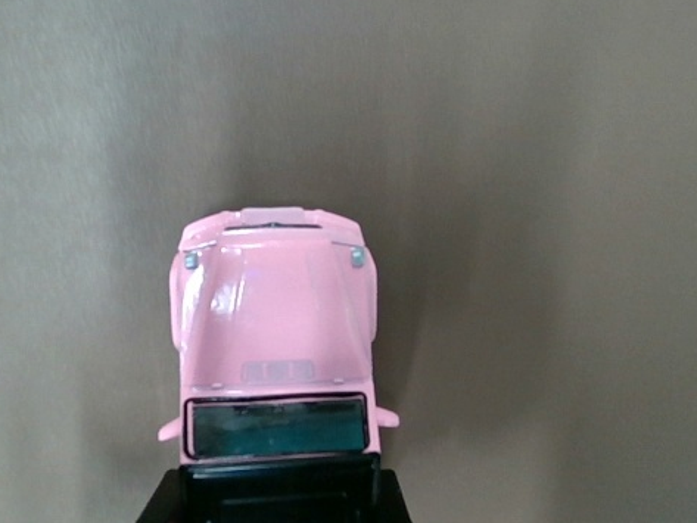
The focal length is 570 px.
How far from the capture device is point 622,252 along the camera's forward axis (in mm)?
181

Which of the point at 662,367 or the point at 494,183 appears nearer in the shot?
the point at 494,183

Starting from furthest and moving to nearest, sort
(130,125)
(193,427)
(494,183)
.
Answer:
(494,183), (130,125), (193,427)

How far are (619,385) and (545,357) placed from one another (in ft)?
0.095

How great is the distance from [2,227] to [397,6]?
4.77 inches

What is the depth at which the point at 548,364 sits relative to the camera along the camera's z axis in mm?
182

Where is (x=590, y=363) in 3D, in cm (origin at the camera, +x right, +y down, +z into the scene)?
(7.7, 3.3, 18.5)

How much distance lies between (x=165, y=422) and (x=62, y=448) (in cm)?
3.0

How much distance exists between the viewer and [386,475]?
0.497ft

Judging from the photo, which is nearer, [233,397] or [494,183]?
[233,397]

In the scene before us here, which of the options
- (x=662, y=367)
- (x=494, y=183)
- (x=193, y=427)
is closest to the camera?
(x=193, y=427)

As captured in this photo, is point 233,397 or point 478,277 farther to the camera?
point 478,277

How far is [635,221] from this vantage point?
18.1cm

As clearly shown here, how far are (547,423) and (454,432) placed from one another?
31 mm

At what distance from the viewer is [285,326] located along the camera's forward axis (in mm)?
134

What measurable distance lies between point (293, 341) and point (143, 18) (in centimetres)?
9.1

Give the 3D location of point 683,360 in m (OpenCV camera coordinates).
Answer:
(0.110, 0.033, 0.192)

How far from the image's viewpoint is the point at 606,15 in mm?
169

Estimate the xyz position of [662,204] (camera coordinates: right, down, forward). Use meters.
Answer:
(0.097, -0.018, 0.182)

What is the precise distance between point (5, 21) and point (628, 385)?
21.0cm

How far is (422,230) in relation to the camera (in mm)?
167

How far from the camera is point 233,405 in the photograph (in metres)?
0.127

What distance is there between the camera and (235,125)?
154 mm
